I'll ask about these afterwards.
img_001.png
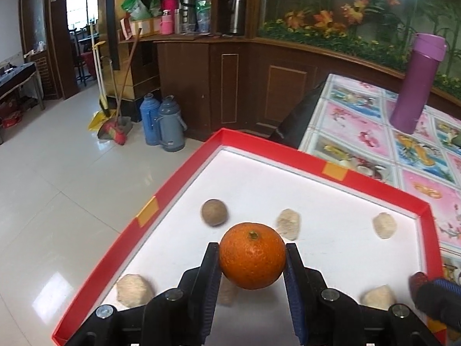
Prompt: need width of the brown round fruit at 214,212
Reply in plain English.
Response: About 0.9 inches, judging by the image.

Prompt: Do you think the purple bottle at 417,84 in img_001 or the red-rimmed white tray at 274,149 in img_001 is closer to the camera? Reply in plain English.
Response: The red-rimmed white tray is closer.

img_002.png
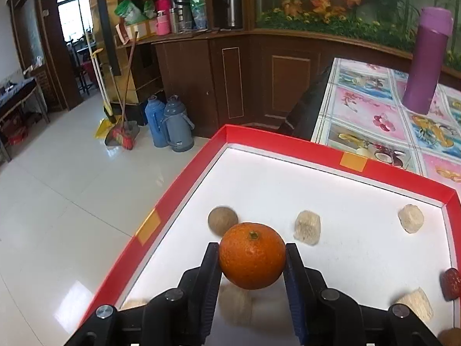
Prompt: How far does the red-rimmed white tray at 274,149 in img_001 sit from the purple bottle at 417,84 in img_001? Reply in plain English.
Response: Best guess: 13.7 inches.

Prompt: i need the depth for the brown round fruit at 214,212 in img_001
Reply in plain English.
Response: Depth: 7.5 inches.

